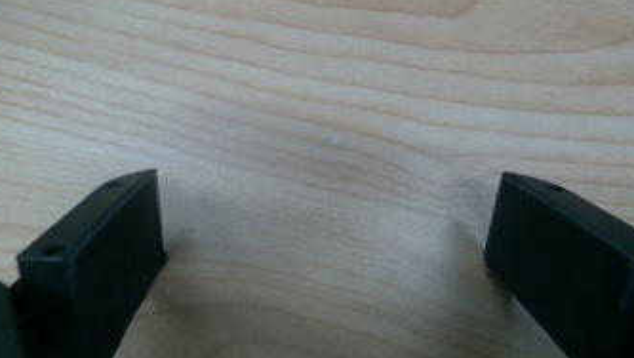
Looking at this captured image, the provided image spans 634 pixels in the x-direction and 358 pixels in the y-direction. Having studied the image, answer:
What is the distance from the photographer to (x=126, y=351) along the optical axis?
9.2cm

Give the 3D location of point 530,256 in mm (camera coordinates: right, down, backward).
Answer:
(40, 15, -82)

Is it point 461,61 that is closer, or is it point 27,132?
point 27,132

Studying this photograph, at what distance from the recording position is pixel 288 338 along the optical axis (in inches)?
3.78

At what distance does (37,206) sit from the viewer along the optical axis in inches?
4.11

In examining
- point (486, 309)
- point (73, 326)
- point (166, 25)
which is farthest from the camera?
point (166, 25)

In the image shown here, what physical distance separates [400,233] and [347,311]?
0.080 ft

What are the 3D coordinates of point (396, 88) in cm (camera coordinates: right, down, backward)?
(2.4, -2.7, -12.8)

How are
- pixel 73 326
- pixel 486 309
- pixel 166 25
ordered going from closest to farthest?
pixel 73 326, pixel 486 309, pixel 166 25

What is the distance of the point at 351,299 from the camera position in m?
0.10

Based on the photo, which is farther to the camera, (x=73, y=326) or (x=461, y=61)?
(x=461, y=61)

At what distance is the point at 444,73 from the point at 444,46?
0.01m

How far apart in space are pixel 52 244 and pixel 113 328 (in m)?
0.02

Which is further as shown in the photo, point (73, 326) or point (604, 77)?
point (604, 77)

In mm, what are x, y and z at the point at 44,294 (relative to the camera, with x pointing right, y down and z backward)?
(-40, 17, -58)

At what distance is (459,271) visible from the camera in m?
0.11

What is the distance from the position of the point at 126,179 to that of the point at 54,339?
0.03m

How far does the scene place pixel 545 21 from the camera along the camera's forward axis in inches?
5.65

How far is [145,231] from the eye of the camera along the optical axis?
0.265 feet

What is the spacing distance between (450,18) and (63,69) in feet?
0.41

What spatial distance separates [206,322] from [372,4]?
113 millimetres

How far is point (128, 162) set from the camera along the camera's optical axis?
11.1cm

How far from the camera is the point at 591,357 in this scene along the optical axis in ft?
0.23
